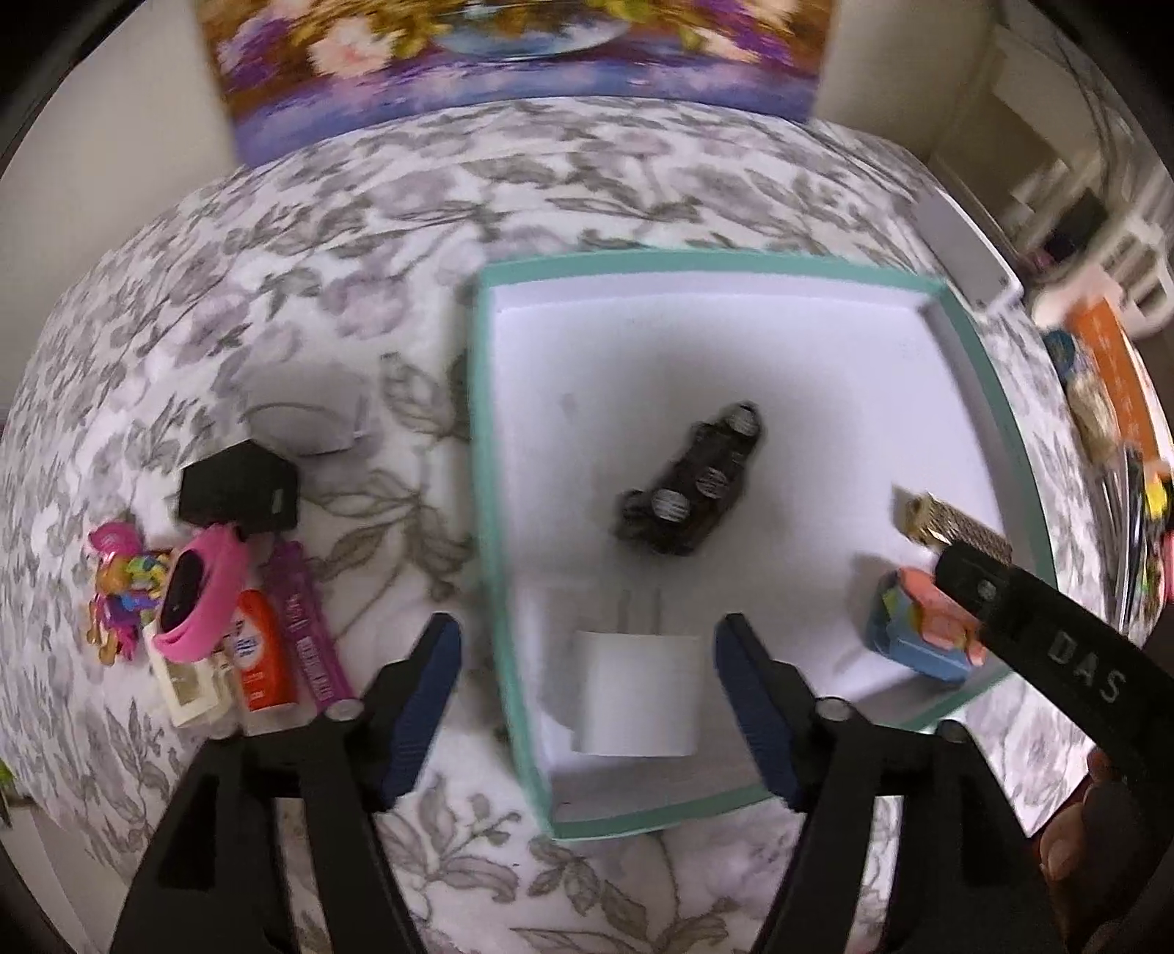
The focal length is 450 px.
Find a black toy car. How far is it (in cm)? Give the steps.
Pixel: (689, 485)
Edge pixels: (675, 460), (726, 513)
Size in the image = √((726 − 675)² + (513 − 460)²) = 74 px
Actual size ≈ 2.6 cm
Distance = focal length × actual size / size in the image = 450 × 2.6 / 74 = 15.8 cm
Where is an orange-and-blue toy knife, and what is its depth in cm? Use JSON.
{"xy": [921, 625], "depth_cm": 14.8}
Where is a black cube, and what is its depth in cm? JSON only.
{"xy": [237, 492], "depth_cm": 13.9}
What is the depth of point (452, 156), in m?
0.251
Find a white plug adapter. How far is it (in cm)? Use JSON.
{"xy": [636, 693], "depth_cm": 13.5}
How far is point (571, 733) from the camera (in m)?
0.155
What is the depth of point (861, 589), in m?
0.172
